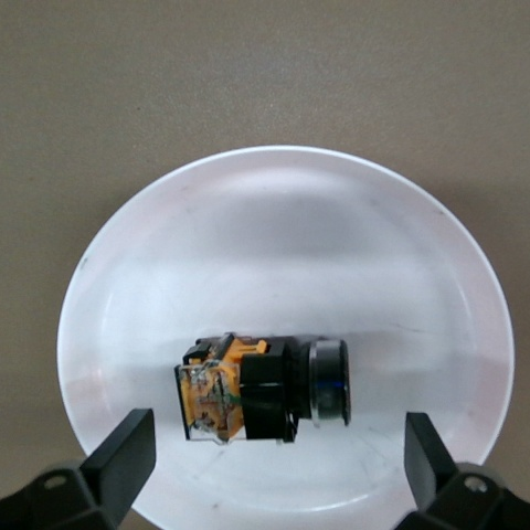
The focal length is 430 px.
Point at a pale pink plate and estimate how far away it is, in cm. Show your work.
Pixel: (287, 210)
Opposite edges: (57, 337), (512, 337)
Span in the image = 512 - 57 = 455 px
Real span ≈ 18.0 cm
Distance = focal length * real span / span in the image = 430 * 18.0 / 455 = 17.0 cm
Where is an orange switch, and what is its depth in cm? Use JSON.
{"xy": [265, 389], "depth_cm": 16.0}
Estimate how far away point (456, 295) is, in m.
0.178
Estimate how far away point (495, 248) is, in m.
0.181
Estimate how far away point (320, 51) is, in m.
0.164
